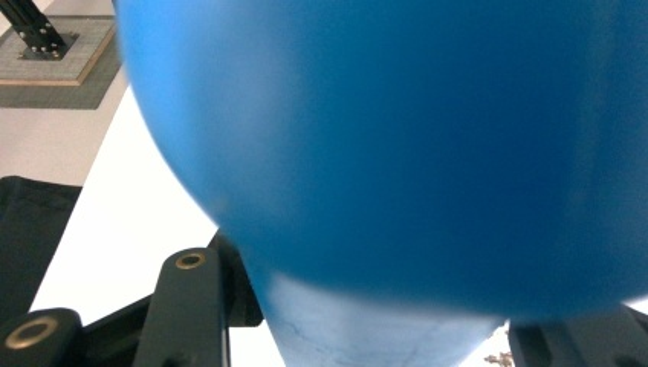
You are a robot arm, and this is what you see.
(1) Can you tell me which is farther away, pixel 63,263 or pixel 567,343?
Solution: pixel 63,263
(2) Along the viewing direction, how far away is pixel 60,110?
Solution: 120.4 cm
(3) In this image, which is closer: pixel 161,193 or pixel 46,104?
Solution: pixel 161,193
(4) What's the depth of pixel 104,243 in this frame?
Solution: 19.3 cm
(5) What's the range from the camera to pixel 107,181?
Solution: 21.8 cm
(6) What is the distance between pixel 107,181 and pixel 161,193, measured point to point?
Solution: 4.0 cm
